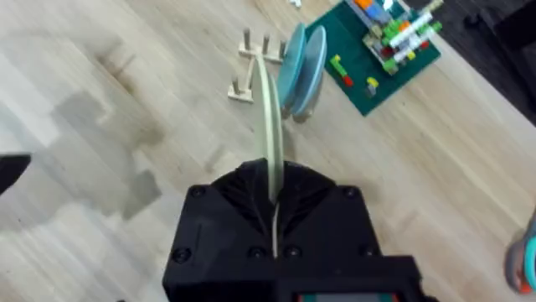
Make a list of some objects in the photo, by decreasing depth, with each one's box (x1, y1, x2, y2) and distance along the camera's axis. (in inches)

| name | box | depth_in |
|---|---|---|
| green building baseplate | [306, 1, 441, 116] | 18.6 |
| blue plate | [276, 23, 306, 107] | 14.4 |
| blue plate | [291, 26, 327, 116] | 14.1 |

